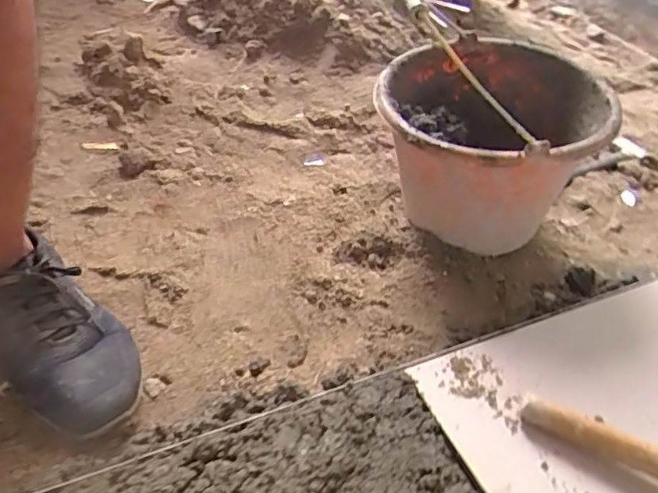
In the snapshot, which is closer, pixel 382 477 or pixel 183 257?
pixel 382 477

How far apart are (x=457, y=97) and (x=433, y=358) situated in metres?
0.384

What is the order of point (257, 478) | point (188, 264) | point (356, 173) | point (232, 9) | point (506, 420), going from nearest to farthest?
point (257, 478) < point (506, 420) < point (188, 264) < point (356, 173) < point (232, 9)

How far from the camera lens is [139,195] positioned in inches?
31.51

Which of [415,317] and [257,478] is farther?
[415,317]

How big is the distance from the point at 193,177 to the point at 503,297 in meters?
0.447

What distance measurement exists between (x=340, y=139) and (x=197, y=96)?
0.237m

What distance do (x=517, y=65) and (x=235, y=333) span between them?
51.5 centimetres

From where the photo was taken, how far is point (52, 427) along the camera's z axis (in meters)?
0.529

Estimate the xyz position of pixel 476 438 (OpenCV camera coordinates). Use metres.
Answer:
(0.131, 0.171, 0.520)

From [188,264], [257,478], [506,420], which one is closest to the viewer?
[257,478]

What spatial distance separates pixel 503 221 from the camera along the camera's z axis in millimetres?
678

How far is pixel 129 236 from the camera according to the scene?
740 millimetres

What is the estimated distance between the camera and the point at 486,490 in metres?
0.489

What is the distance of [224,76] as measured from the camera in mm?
983

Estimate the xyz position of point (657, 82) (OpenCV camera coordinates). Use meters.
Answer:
(0.647, -0.324, 1.152)

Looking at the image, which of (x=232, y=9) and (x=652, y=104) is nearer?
(x=232, y=9)

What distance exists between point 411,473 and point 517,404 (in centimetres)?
12.5

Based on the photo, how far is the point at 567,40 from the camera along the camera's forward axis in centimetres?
127.2

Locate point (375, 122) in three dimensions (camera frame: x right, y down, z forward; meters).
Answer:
(0.072, -0.194, 0.918)

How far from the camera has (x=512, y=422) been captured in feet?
1.768

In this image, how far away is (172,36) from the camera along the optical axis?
1035 millimetres

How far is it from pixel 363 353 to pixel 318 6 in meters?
0.641
